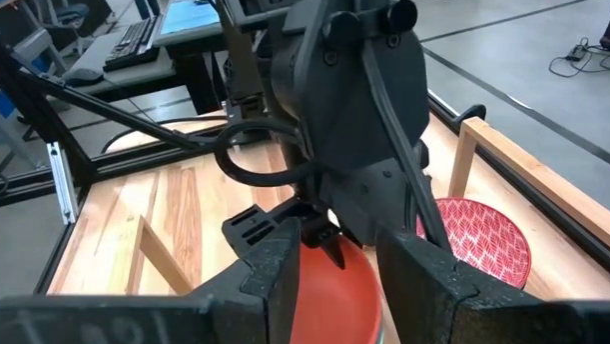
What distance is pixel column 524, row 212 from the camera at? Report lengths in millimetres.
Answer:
469 mm
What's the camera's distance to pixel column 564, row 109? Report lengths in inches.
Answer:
89.0 in
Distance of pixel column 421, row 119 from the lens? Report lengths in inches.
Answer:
5.9 in
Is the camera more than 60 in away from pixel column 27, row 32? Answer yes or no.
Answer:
yes
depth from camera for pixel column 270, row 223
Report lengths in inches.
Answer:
9.6 in
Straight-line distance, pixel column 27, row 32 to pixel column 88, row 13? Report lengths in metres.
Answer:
2.157 m
